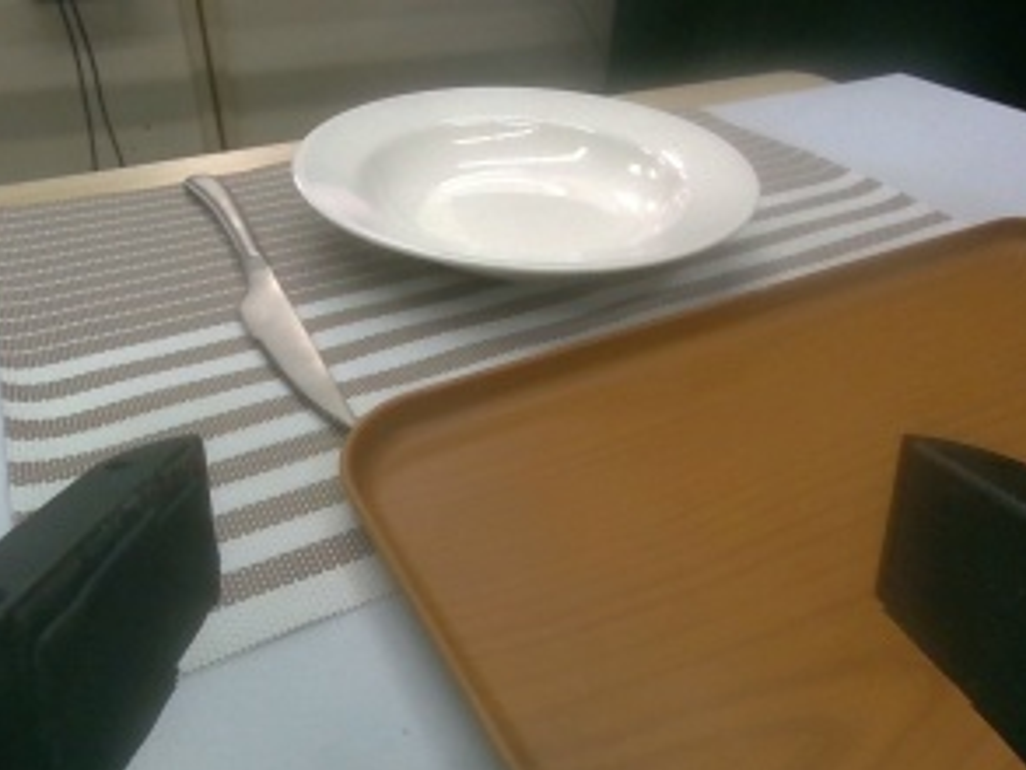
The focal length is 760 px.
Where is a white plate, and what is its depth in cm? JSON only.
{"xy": [527, 183], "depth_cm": 39.8}
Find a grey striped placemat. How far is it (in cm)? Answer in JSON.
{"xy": [134, 365], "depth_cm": 27.5}
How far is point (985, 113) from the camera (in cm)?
54.3
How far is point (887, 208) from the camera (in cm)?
40.6
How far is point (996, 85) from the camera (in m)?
0.71
